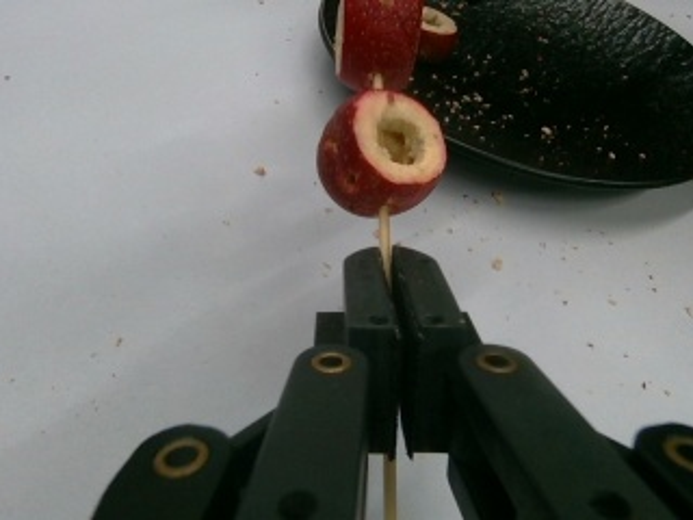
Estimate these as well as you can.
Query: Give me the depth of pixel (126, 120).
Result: 7.6 inches.
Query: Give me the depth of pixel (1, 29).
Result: 8.7 inches.
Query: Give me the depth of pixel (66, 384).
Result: 5.0 inches.
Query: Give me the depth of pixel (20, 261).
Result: 5.8 inches.
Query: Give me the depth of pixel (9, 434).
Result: 4.6 inches.
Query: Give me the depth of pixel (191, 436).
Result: 2.4 inches.
